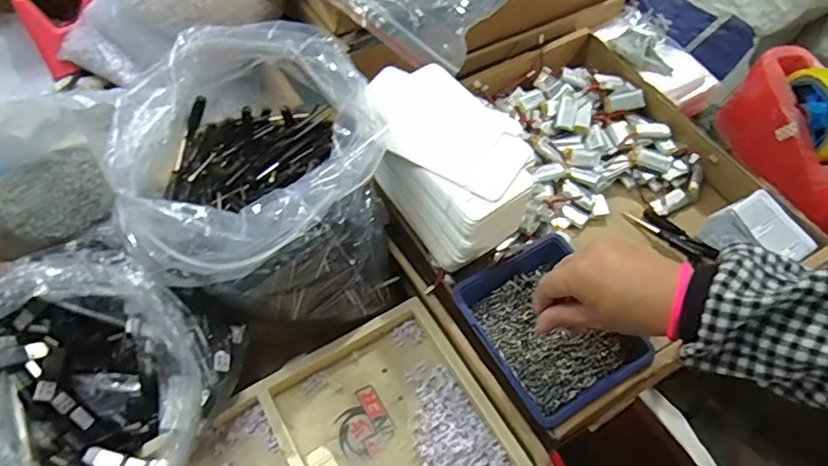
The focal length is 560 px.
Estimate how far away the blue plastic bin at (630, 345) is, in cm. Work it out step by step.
Opposite edges: (503, 261), (597, 398)
Physical size ~ 14.6 cm
Size in pixels = sqrt((597 - 503)**2 + (398 - 261)**2) = 166 px
Distance from the camera = focal length * physical size / size in pixels = 560 * 14.6 / 166 = 49.3 cm
